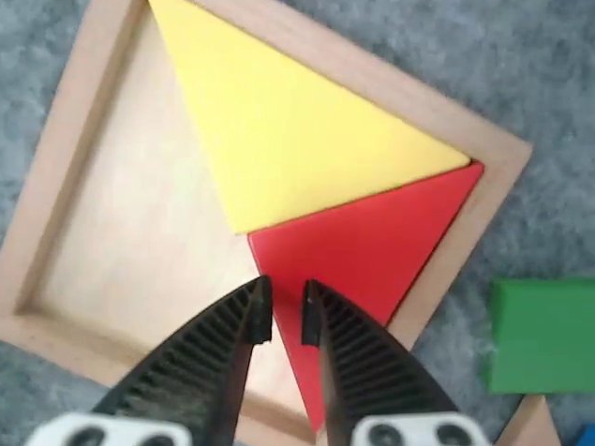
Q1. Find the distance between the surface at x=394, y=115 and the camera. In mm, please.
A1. Around 112 millimetres.

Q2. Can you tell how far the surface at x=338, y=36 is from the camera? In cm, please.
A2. Roughly 10.8 centimetres.

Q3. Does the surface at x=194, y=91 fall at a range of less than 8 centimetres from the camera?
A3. no

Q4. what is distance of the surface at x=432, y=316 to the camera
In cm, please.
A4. Its depth is about 13.2 centimetres.

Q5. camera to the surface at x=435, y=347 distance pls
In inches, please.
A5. 5.3 inches, roughly.

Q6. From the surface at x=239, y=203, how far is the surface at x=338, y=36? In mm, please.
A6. Roughly 51 millimetres.

